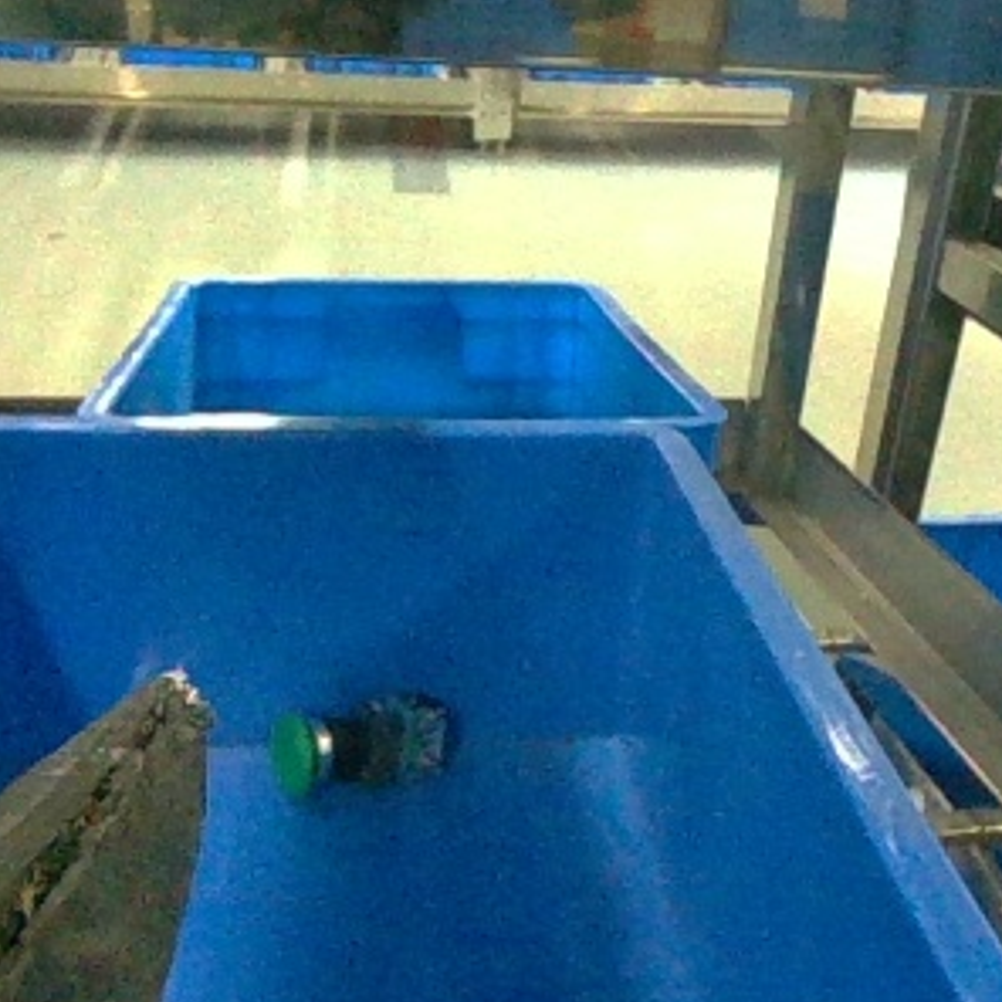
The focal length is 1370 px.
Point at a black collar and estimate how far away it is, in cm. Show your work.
Pixel: (357, 746)
Opposite edges: (272, 764), (451, 729)
Span in the image = √((451 − 272)² + (764 − 729)²) = 182 px
Actual span ≈ 8.3 cm
Depth = focal length × actual span ÷ span in the image = 1370 × 8.3 ÷ 182 = 62.5 cm
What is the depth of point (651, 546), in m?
0.643
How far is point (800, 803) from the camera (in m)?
0.408
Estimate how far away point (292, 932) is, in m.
0.546
